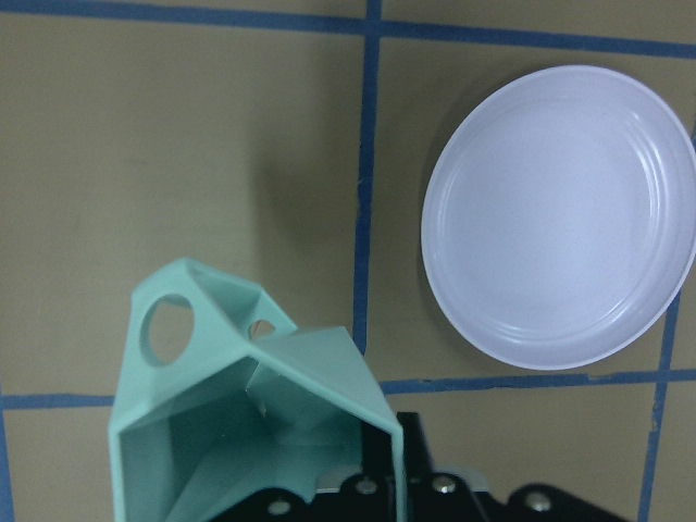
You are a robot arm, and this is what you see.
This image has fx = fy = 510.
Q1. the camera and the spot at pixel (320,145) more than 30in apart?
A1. No.

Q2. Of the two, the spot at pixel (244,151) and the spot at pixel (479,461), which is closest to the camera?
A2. The spot at pixel (244,151).

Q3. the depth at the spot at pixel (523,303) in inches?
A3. 14.8in.

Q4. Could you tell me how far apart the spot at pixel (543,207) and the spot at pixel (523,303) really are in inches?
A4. 2.8in.

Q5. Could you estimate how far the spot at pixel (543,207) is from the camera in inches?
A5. 14.3in.

